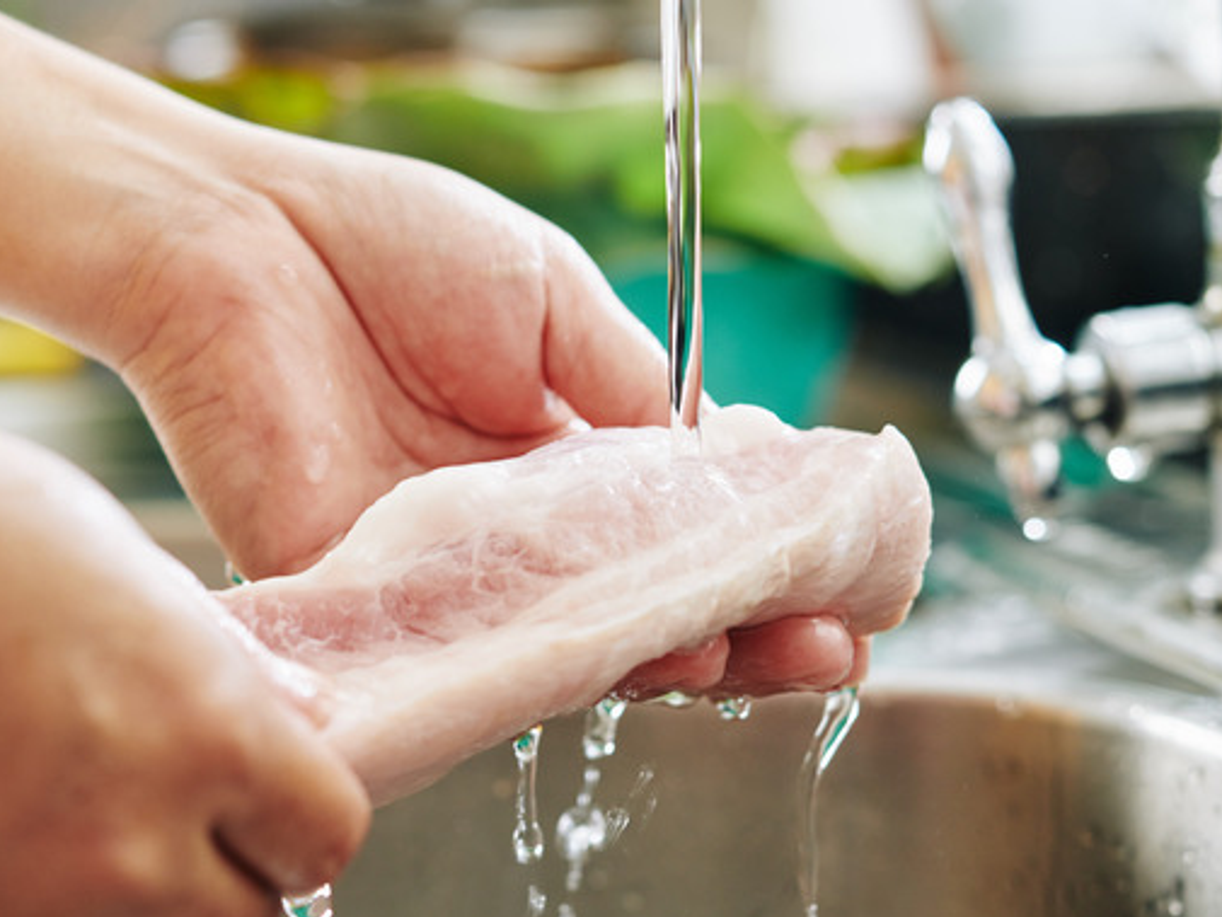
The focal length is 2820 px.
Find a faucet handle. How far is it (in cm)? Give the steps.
Location: (1003, 318)
Opposite edges: (954, 100), (1041, 535)
Size in pixels = √((1041 − 954)² + (535 − 100)²) = 444 px
True size ≈ 9.5 cm
Distance = focal length × true size / size in pixels = 2820 × 9.5 / 444 = 60.3 cm
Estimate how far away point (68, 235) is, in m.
0.55
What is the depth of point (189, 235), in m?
0.56
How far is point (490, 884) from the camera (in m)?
0.60
